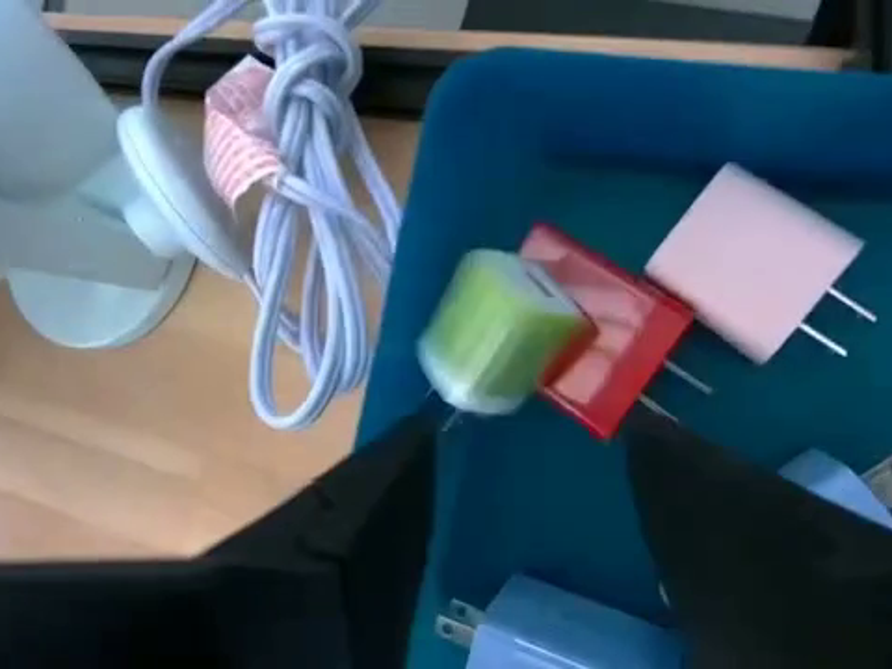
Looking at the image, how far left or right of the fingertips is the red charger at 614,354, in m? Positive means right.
+0.028
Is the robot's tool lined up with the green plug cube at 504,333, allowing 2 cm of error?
yes
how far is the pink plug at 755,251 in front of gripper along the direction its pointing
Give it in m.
0.062
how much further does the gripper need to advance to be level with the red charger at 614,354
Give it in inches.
2.6
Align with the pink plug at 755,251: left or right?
right
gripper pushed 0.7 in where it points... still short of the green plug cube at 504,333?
yes
